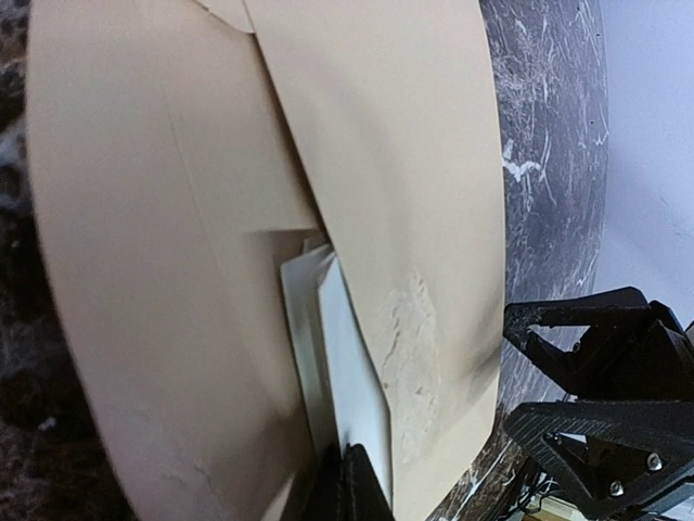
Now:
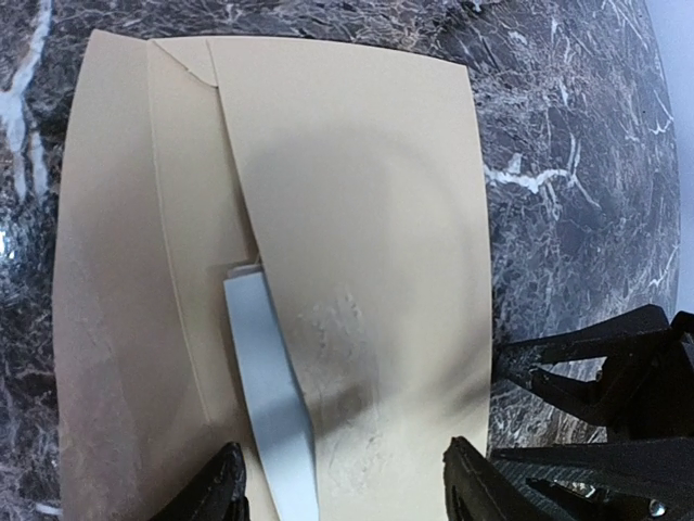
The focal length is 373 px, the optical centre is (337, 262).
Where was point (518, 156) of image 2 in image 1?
[511, 142]
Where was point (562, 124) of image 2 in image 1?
[541, 119]
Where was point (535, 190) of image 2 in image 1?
[518, 179]
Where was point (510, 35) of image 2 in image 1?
[516, 22]
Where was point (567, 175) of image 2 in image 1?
[540, 169]
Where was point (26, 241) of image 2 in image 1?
out of view
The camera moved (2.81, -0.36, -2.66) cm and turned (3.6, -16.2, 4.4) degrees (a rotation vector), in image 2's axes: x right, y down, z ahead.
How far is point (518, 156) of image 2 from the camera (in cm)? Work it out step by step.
In image 1: (511, 142)
Lens distortion: too large to triangulate
Estimated depth ≈ 14.6 cm
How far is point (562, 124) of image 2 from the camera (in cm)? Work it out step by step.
In image 1: (541, 119)
Lens distortion: too large to triangulate
Estimated depth ≈ 16.5 cm
